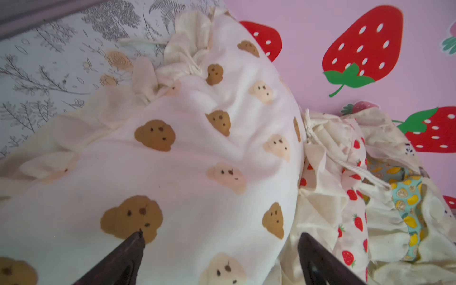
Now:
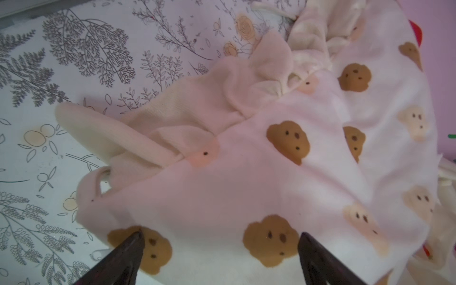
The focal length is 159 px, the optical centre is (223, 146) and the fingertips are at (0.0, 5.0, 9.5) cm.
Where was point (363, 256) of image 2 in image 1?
[222, 199]
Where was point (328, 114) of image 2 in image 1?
[188, 105]
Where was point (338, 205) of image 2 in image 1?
[203, 169]
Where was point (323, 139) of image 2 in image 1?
[186, 125]
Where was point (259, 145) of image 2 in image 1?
[125, 146]
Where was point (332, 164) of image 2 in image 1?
[198, 141]
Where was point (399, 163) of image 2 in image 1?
[259, 123]
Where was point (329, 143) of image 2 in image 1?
[191, 126]
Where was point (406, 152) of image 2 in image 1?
[261, 114]
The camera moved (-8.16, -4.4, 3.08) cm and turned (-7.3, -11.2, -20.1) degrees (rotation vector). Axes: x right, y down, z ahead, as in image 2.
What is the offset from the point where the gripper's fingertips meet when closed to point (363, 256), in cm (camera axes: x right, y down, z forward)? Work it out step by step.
Match in image 1: (222, 199)
Lens distortion: small
With the camera's turn undone = (222, 199) rotated by (7.3, 11.2, 20.1) degrees = (238, 180)
Shift in x = 238 − 363 = -125 px
Pixels from centre = 238 − 223 = 15 px
Depth = (focal length × move right − pixels from centre × move ahead) ÷ shift = (159 × (-8.16) − 15 × 3.08) ÷ (-125) = (-1297.44 − 46.2) ÷ (-125) = -1343.64 ÷ (-125) = 10.7 cm
Right of the camera ≈ 9.5 cm
Down from the camera ≈ 6.9 cm
From the fingertips = (right, down, depth) − fingertips = (9.5, 6.9, 10.7) − (0.0, 5.0, 9.5) = (9.5, 1.9, 1.2) cm
Between the fingers? no
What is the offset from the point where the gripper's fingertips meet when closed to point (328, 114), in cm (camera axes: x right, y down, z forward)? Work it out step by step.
Match in image 1: (188, 105)
Lens distortion: small
With the camera's turn undone = (188, 105) rotated by (7.3, 11.2, 20.1) degrees = (238, 79)
Shift in x = 238 − 328 = -90 px
Pixels from centre = 238 − 223 = 15 px
Depth = (focal length × move right − pixels from centre × move ahead) ÷ shift = (159 × (-8.16) − 15 × 3.08) ÷ (-90) = (-1297.44 − 46.2) ÷ (-90) = -1343.64 ÷ (-90) = 14.9 cm
Right of the camera = (x − centre x) × depth ÷ focal length = (328 − 223) × 14.9 ÷ 159 = 9.8 cm
Down from the camera = (y − centre y) × depth ÷ focal length = (114 − 146) × 14.9 ÷ 159 = -3.0 cm
From the fingertips = (right, down, depth) − fingertips = (9.8, -3.0, 14.9) − (0.0, 5.0, 9.5) = (9.8, -8.0, 5.4) cm
Between the fingers? no
